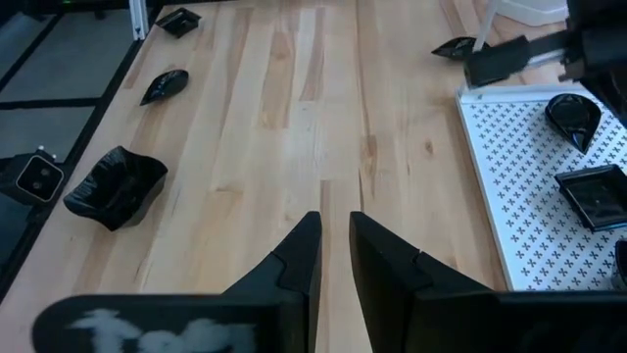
Prompt: Before the grasp: does the teardrop fit within a 13 centimetres grip aperture?
Response: yes

Prompt: How far apart are the square at pixel (593, 196) and the teardrop at pixel (573, 113) in real space, point to point? A rough figure will do. Write numbers in words.
Response: ten centimetres

